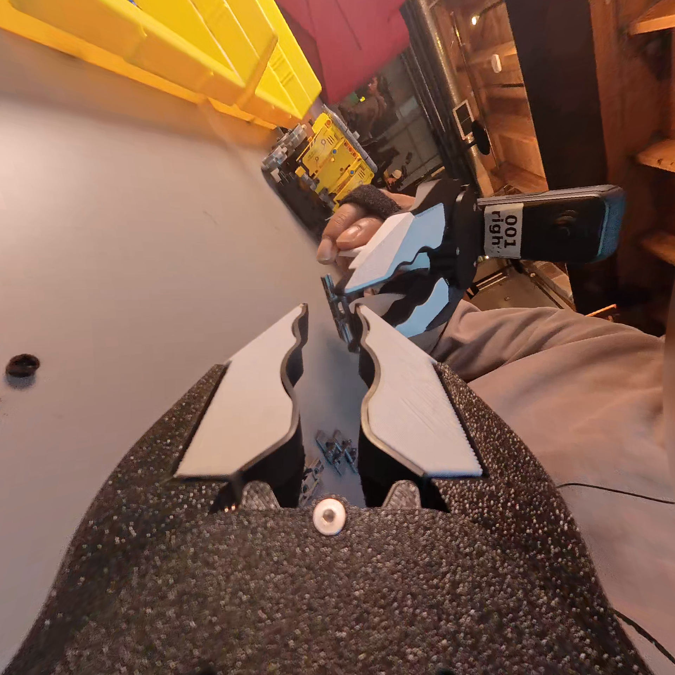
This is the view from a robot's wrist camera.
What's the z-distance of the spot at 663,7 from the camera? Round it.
around 93 inches
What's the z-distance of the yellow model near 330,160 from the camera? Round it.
around 14 inches
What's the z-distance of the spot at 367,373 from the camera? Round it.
around 4 inches
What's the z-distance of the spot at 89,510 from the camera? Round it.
around 4 inches
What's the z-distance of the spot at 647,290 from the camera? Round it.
around 149 inches
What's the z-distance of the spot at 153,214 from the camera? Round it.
around 7 inches
